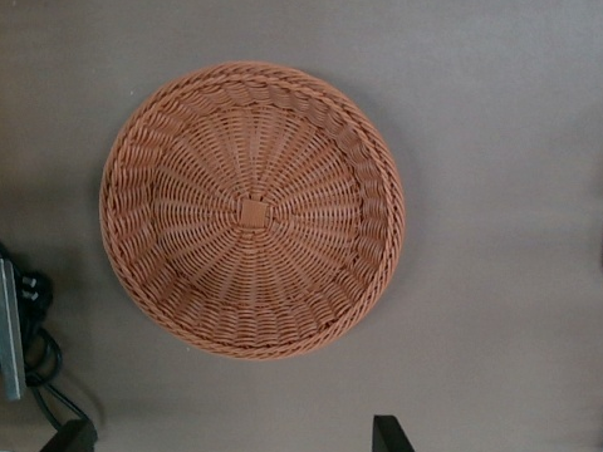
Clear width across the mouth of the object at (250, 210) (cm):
27.7 cm
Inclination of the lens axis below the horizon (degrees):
76°
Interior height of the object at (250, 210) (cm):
4.7 cm
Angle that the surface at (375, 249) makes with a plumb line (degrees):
33°
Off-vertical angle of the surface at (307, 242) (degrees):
88°
